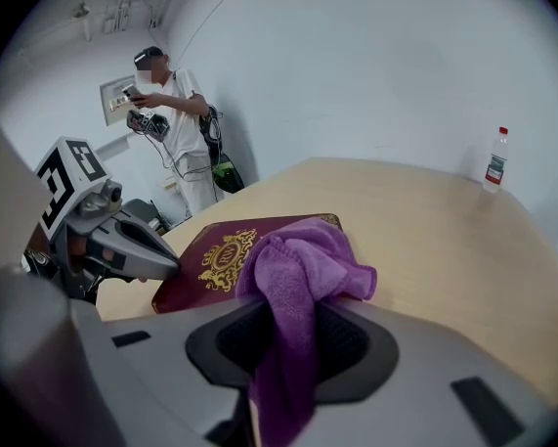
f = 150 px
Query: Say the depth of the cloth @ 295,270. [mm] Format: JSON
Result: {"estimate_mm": 94}
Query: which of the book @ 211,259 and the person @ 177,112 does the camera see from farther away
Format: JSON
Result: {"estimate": "person"}
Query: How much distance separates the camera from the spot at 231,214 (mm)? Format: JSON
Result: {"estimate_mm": 372}
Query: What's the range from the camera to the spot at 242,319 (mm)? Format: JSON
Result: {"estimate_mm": 69}
